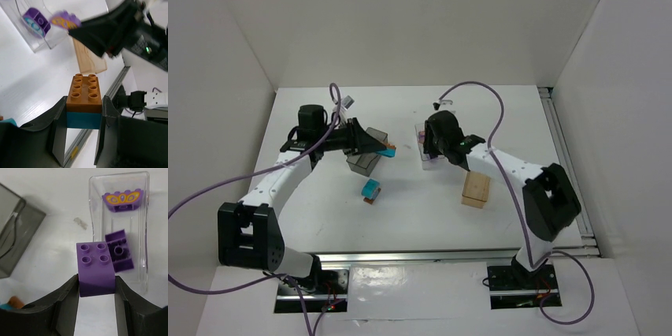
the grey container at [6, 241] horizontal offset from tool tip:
left 19.4 cm
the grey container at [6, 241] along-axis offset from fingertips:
14.6 cm
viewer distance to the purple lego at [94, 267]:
13.8 cm
